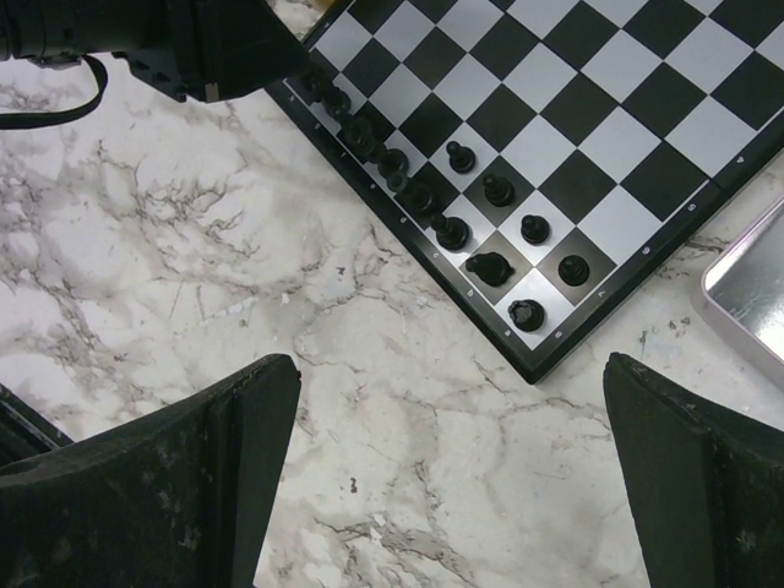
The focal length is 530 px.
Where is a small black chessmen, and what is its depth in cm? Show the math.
Location: (488, 263)
Edge pixels: (474, 256), (507, 279)
Apparent span = sqrt((507 - 474)**2 + (279 - 256)**2) = 40 px
Real span ~ 2.3 cm
Distance = focal length * real span / apparent span = 530 * 2.3 / 40 = 30.5 cm
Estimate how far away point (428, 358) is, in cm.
32.5
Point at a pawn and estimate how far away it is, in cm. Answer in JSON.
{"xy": [462, 156], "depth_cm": 30.5}
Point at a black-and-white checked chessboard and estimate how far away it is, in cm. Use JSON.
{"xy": [627, 103], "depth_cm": 29.0}
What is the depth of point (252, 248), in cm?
37.7
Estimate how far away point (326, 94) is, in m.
0.331
